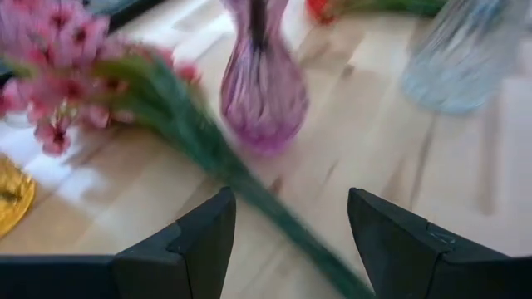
> Is the purple vase seen at (262,91) positioned less than 200 mm from the arm's fingertips?
yes
